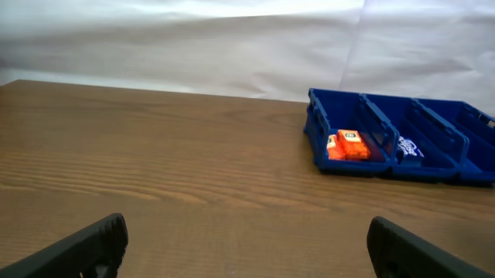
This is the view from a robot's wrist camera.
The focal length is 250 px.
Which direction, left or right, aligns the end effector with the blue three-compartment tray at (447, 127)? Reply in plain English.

To bring the tool in line with the blue three-compartment tray at (447, 127), nudge it right.

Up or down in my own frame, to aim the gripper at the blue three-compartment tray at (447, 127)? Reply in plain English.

In the tool frame, pointing straight at the blue three-compartment tray at (447, 127) requires the gripper to move down.

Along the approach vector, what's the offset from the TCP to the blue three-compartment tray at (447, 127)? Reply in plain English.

To be level with the blue three-compartment tray at (447, 127), the gripper must still advance 296 millimeters.

